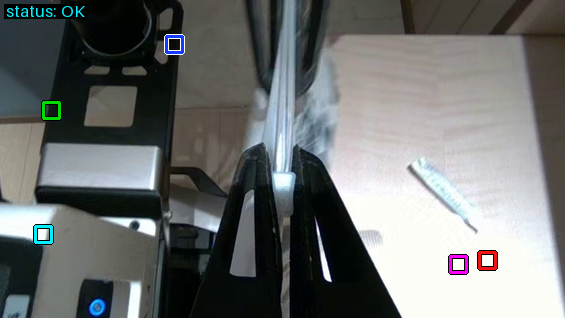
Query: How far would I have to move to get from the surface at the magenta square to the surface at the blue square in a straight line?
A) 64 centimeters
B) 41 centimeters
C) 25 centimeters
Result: B
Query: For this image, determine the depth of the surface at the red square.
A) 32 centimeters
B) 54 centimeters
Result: A
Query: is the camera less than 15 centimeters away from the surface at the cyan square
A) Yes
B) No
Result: B
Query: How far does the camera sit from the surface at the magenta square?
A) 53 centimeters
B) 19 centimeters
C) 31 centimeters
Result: C
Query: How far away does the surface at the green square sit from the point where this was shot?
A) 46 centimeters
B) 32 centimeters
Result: A
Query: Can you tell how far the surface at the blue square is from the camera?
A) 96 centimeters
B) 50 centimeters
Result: B
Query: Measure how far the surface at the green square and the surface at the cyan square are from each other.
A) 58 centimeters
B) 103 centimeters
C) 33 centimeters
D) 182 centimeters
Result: C
